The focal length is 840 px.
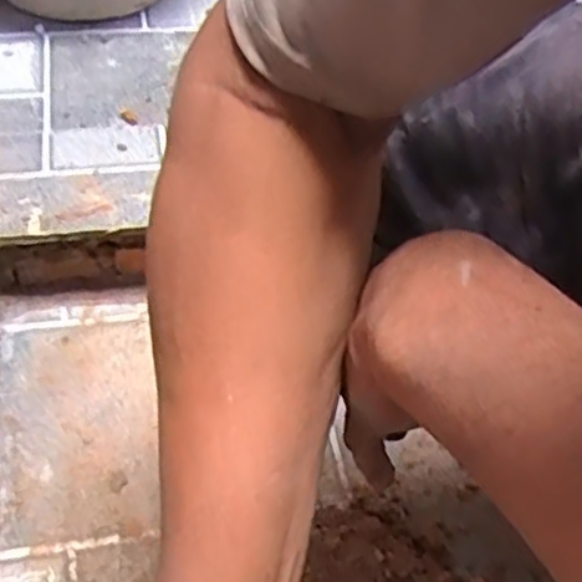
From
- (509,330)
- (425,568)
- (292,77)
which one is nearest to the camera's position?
(509,330)

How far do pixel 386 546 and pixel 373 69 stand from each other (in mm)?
405

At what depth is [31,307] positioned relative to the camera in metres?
0.70

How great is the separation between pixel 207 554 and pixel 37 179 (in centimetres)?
45.2

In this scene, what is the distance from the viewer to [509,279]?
281mm

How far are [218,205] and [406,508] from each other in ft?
1.18

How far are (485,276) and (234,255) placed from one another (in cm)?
9.8

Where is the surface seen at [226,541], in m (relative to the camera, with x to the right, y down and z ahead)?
(-0.025, 0.098, 0.329)

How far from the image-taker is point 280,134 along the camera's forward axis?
1.062 ft

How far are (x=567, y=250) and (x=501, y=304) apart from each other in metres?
0.27

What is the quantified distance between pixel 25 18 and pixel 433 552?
2.129 feet

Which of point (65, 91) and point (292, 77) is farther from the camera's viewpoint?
point (65, 91)

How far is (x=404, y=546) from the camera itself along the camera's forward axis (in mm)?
600

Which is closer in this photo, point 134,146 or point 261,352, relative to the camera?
point 261,352

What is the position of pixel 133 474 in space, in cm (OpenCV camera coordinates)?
(-11.6, 13.5, 61.8)

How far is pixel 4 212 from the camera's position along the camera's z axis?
2.214ft

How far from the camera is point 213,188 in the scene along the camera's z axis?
33.2 cm

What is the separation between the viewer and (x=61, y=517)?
1.936ft

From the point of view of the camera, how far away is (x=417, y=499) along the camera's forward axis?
62.0 centimetres

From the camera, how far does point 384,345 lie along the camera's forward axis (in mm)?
293

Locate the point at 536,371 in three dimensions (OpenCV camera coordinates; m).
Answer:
(0.074, 0.024, 0.256)

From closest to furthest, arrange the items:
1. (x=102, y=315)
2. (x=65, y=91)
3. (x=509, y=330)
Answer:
(x=509, y=330)
(x=102, y=315)
(x=65, y=91)
